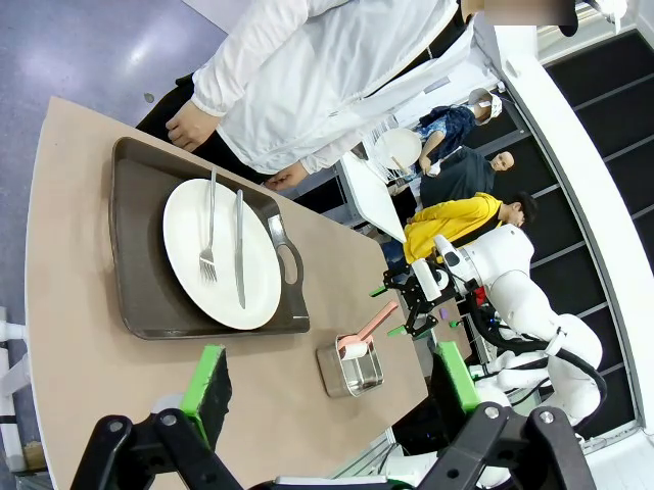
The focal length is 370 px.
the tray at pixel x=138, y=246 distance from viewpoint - 0.44 m
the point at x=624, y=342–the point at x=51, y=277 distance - 4.26 m
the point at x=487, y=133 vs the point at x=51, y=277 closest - the point at x=51, y=277
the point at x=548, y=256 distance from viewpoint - 3.40 m
